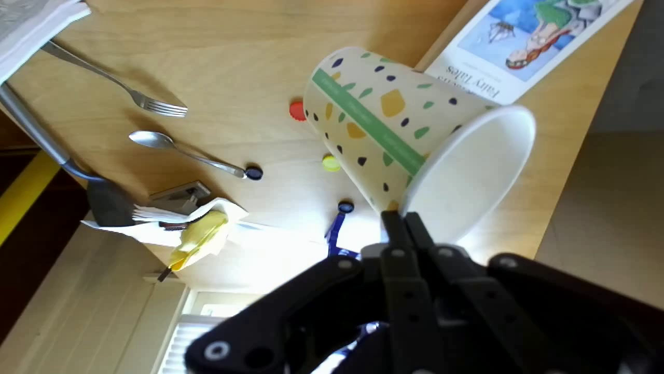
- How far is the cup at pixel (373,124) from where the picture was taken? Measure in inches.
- About 7.1 inches.
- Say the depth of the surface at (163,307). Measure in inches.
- Close to 46.8 inches.
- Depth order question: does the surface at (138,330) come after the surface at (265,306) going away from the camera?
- Yes
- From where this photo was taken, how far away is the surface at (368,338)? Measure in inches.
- Estimated at 3.6 inches.
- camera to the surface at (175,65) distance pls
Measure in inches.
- 20.6 inches.
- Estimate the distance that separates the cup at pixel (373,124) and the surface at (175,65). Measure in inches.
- They're about 17.3 inches apart.
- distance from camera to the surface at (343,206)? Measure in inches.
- The depth is 29.2 inches.
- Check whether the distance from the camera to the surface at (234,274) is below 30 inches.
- No
